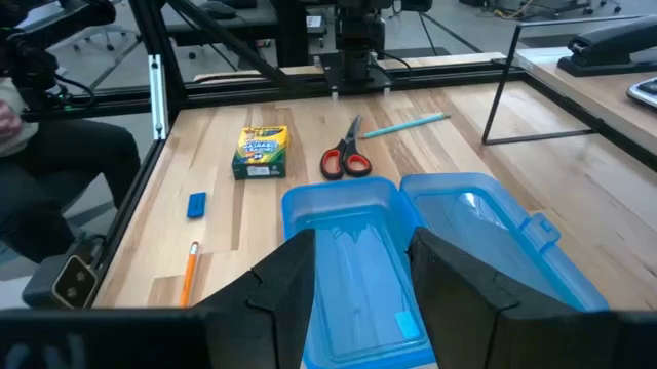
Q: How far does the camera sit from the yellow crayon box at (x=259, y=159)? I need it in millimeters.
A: 466 mm.
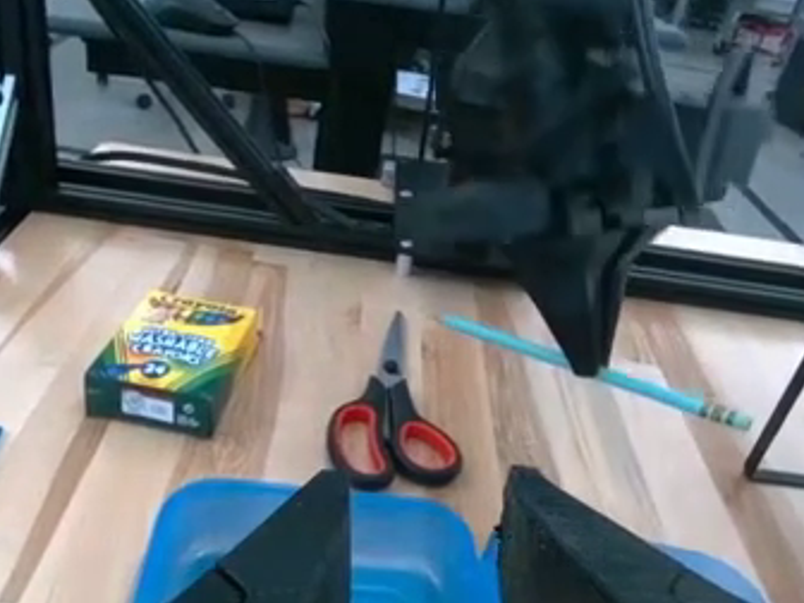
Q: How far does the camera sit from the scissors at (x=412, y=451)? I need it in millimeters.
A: 444 mm.
